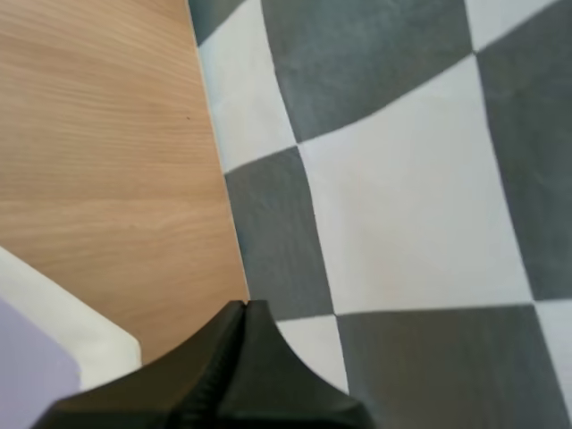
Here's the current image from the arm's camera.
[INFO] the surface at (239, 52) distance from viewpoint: 0.341m.
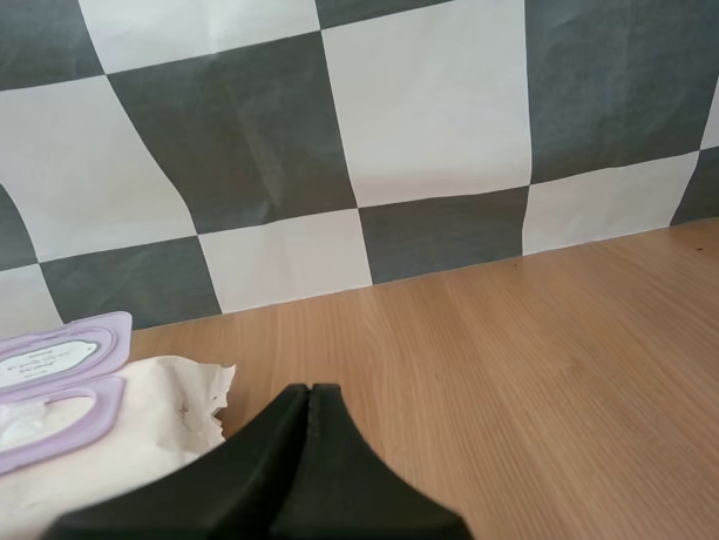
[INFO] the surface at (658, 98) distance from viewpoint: 0.381m.
